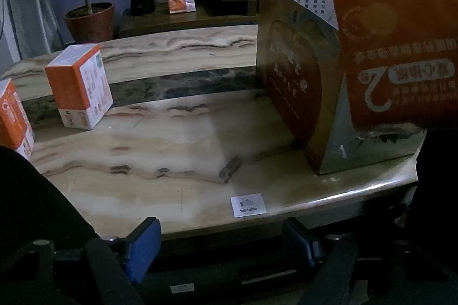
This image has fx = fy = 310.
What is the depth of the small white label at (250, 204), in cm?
41.7
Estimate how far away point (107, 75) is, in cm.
69.0
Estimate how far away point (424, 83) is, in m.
0.104
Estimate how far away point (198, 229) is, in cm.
37.7
